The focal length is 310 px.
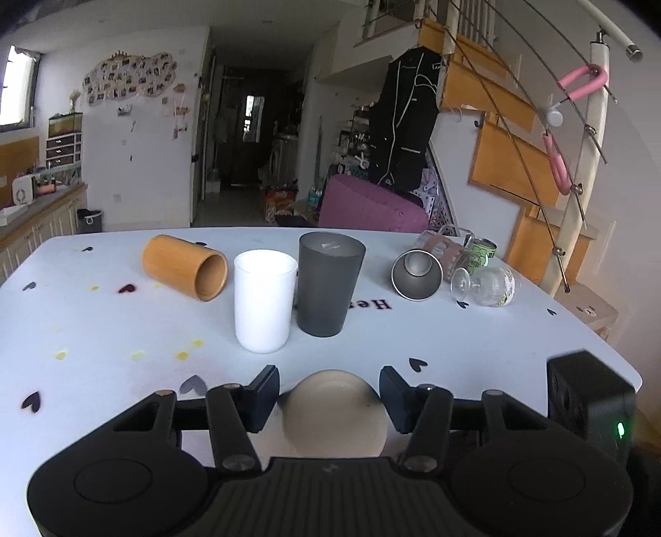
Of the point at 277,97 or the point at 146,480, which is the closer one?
the point at 146,480

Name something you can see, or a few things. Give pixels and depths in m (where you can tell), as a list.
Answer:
- glass [485, 285]
- green can [481, 252]: 0.550 m
- bamboo cup [186, 267]: 0.339 m
- upright white cup [265, 300]: 0.276 m
- steel cup [417, 275]: 0.458 m

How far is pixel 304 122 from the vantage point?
7.885 ft

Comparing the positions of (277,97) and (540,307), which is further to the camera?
(277,97)

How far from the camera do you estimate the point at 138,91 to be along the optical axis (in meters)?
1.706

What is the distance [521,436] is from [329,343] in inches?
11.55

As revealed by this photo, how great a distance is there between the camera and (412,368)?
1.087ft

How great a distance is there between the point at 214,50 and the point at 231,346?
3468 millimetres

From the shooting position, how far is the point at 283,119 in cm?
389.4

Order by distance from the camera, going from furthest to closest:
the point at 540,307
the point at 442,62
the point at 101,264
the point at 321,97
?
the point at 321,97 → the point at 442,62 → the point at 540,307 → the point at 101,264

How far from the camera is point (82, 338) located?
273mm

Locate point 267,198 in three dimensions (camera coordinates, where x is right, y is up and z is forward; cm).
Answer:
(-58.1, 97.6, 276.3)

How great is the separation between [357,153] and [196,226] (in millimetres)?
1674

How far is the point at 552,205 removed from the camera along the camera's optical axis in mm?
976

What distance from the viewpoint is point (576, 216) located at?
52.8 centimetres

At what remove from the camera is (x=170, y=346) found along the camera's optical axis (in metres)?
0.301

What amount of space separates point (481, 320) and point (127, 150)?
2.775m

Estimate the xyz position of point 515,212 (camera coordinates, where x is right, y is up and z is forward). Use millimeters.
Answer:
(491, 234, 683)
